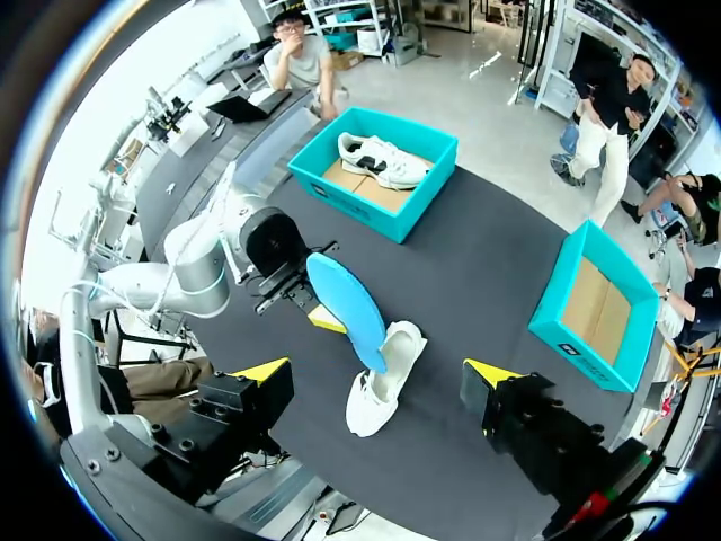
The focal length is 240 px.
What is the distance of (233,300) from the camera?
2.148 feet

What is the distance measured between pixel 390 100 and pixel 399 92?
0.194 m

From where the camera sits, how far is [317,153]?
2.096 feet

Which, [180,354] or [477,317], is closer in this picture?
[477,317]

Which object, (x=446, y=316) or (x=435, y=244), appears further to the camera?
(x=435, y=244)

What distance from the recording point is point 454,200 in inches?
24.34

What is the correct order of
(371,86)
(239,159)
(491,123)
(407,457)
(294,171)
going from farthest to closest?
(371,86) → (491,123) → (239,159) → (294,171) → (407,457)

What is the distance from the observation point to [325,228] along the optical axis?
661mm

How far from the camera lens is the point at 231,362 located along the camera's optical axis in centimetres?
60.0

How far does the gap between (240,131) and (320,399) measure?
1.346 m

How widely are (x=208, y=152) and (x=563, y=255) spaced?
1.698 meters

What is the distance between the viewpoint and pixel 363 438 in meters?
0.488

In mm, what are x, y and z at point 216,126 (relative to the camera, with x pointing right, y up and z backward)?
(-1068, 997, -1052)

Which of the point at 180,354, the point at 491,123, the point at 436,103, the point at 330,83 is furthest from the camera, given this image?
the point at 436,103

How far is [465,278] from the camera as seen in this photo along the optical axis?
21.89 inches

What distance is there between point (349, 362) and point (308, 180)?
1.617 ft

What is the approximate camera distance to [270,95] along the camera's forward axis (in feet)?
3.315

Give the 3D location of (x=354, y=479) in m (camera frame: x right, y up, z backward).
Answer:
(-0.063, -0.534, -0.454)

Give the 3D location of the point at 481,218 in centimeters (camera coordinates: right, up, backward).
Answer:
(28.3, 16.3, -59.1)

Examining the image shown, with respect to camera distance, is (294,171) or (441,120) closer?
(294,171)

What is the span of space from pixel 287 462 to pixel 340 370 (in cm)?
74.4

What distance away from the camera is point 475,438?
443 millimetres

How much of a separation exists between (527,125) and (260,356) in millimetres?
2687
